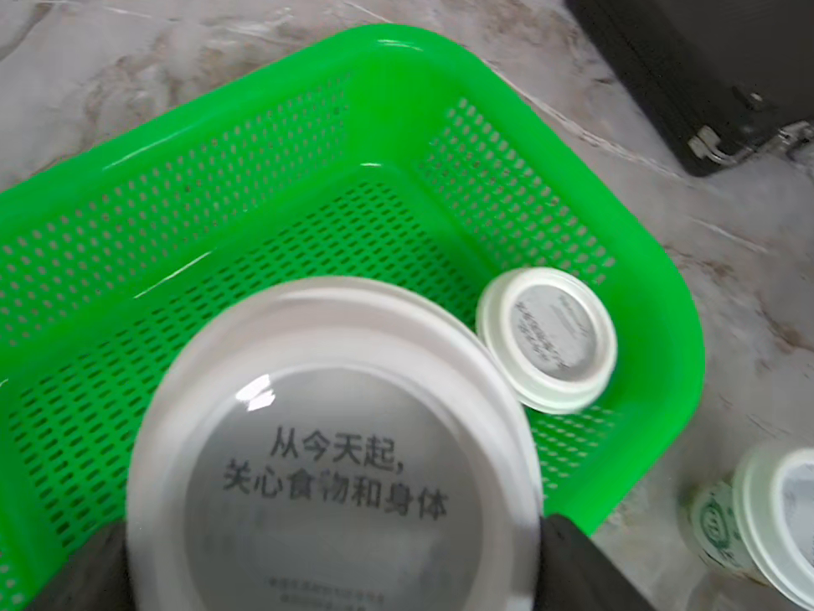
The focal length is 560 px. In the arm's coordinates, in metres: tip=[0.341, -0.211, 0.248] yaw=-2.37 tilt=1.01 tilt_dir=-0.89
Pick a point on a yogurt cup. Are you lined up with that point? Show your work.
Yogurt cup: pixel (331, 512)
Where the gripper would land if lowered straight down: (334, 546)
Error right in the image ≈ -0.002 m
Error up in the image ≈ 0.004 m
Image right, in the arm's axes = (cos(yaw), sin(yaw)) = (cos(-2.37), sin(-2.37)) = (-0.717, -0.697)
Image up, in the arm's axes = (-sin(yaw), cos(yaw)) = (0.697, -0.717)
Move = error right × image right + error up × image up = -0.002 × (-0.717, -0.697) + 0.004 × (0.697, -0.717) = (0.004, -0.001) m
Goal = tip + move = (0.341, -0.211) + (0.004, -0.001) = (0.345, -0.212) m
Distance to move = √(0.004² + (-0.001)²) = 0.004 m
Lined up (within 0.02 m)? 0.004 < 0.02, so yes
